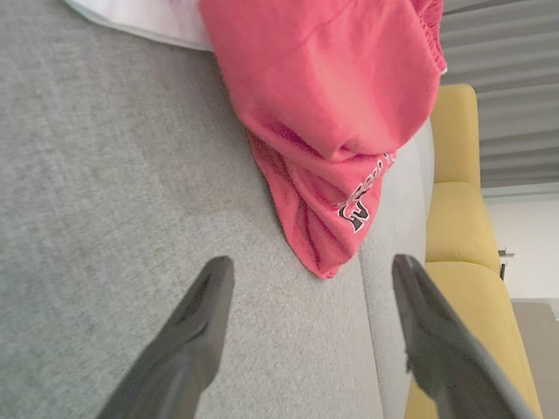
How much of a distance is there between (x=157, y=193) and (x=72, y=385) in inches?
2.93

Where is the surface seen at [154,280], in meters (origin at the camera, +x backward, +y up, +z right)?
(-0.159, -0.028, -0.048)

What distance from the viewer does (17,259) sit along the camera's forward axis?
0.11 meters

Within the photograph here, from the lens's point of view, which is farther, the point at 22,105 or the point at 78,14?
the point at 78,14

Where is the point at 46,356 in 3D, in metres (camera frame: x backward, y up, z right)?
(-0.117, -0.042, -0.066)

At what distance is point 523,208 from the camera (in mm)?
2496

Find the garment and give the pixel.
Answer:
[326, 76]

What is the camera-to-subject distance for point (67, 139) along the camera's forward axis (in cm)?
13.2

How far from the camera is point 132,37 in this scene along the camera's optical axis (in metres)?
0.16

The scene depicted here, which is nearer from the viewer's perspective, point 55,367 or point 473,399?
point 473,399

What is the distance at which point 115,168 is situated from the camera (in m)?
0.15

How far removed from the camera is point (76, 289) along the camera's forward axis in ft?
0.42

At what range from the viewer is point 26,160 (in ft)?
0.39

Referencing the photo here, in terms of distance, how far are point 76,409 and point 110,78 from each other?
0.11 m

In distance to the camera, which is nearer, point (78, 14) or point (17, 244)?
point (17, 244)

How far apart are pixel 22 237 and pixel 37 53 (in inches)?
2.14

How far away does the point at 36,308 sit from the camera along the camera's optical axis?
0.12m

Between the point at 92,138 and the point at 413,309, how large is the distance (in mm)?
116
